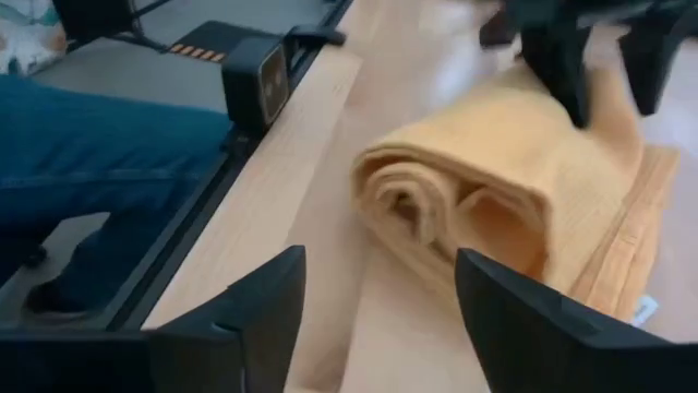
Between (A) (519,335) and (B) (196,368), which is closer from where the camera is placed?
(B) (196,368)

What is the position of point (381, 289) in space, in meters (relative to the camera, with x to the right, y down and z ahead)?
(0.016, 0.047, 0.182)

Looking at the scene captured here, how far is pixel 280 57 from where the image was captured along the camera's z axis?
24.3 cm

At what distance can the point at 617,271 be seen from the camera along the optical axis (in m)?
0.189

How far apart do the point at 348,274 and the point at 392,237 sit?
0.102 feet

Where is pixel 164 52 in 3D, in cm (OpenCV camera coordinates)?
(-94.6, -73.7, 178.8)

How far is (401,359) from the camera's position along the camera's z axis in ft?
0.522

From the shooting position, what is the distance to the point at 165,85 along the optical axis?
159.8 centimetres

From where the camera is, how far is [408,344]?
0.164 meters

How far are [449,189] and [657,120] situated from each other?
304 mm

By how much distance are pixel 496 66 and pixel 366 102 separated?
169mm

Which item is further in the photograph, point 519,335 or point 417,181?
point 417,181

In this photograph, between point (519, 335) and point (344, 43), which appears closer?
point (519, 335)

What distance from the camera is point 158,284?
170 millimetres

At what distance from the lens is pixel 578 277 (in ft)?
0.588

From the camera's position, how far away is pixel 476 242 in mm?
168

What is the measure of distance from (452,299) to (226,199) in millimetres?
139
